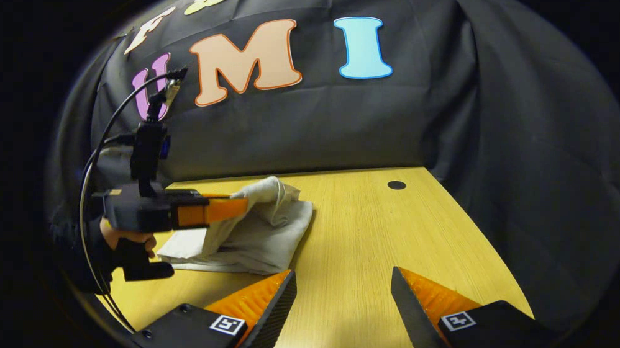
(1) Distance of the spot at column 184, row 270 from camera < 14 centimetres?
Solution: No.
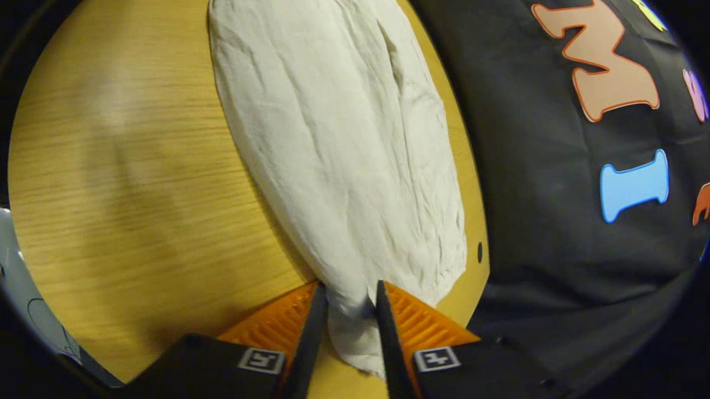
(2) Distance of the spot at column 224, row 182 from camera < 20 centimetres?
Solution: Yes.
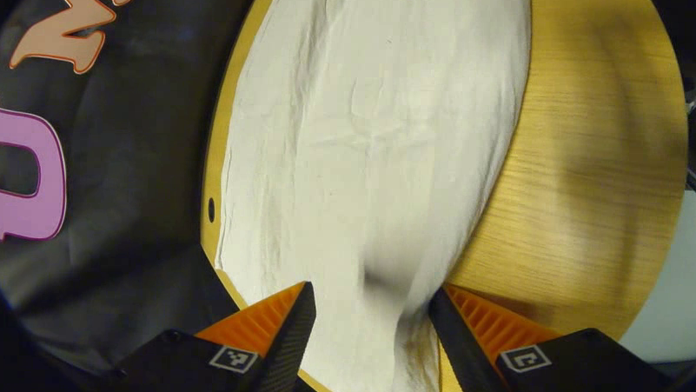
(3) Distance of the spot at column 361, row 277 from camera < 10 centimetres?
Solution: No.
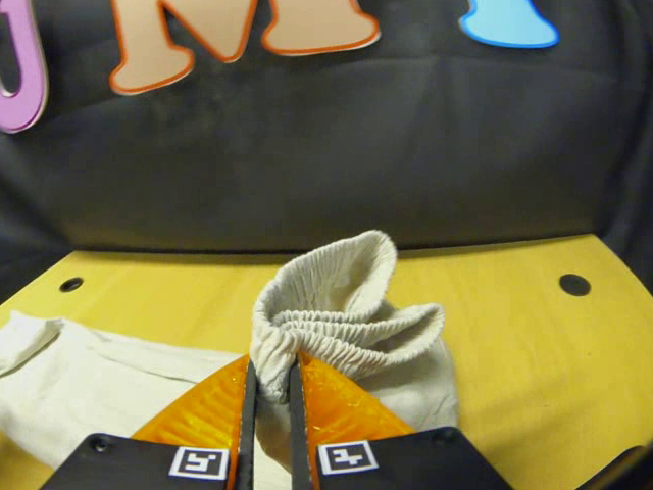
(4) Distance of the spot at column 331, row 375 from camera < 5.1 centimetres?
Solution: No.
